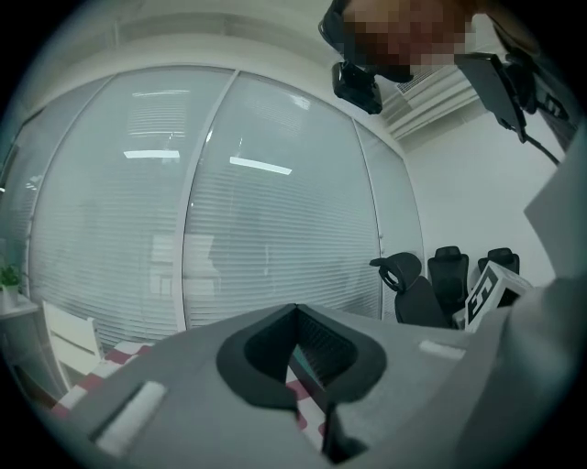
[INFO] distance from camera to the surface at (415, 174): 1.460 m.
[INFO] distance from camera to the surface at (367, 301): 0.708 m.
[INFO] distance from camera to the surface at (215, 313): 0.393 m.
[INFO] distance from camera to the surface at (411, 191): 1.387 m.
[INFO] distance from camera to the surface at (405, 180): 1.350 m.
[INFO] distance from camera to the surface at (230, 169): 0.489 m.
